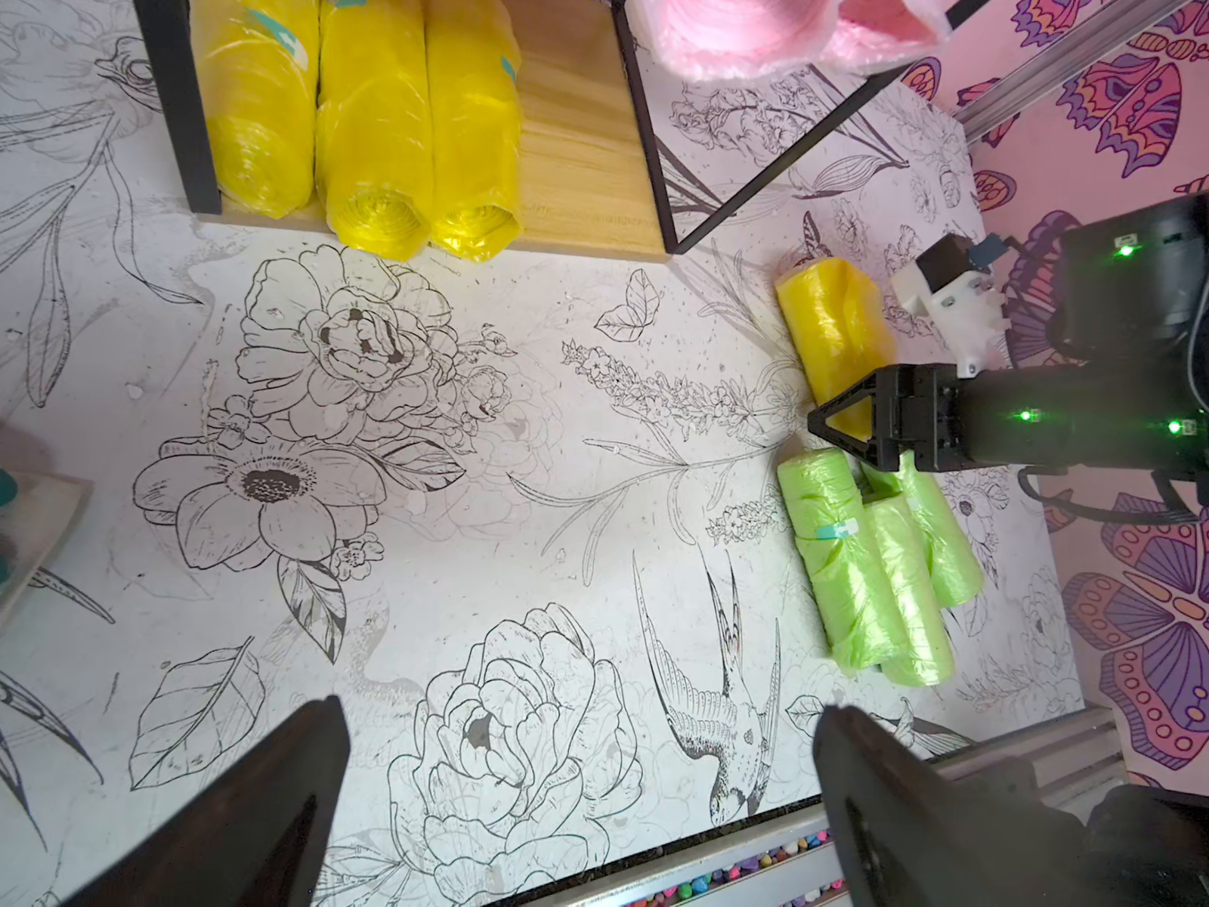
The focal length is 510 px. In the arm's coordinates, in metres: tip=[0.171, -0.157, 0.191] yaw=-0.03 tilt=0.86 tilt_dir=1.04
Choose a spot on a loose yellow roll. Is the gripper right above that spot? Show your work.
Loose yellow roll: at (834, 337)
Going straight down, the gripper lands at: (403, 645)
Offset right in the image ≈ 0.303 m
Offset up in the image ≈ 0.204 m
Image right, in the arm's axes = (cos(yaw), sin(yaw)) = (cos(-0.03), sin(-0.03)) = (1.000, -0.030)
Image up, in the arm's axes = (-sin(yaw), cos(yaw)) = (0.030, 1.000)
Move = offset right · image right + offset up · image up = 0.303 · (1.000, -0.030) + 0.204 · (0.030, 1.000) = (0.309, 0.195) m
Goal = tip + move = (0.171, -0.157) + (0.309, 0.195) = (0.480, 0.038) m
Distance to move = √(0.309² + 0.195²) = 0.365 m
Lined up (within 0.02 m)? 0.365 ≥ 0.02, so no
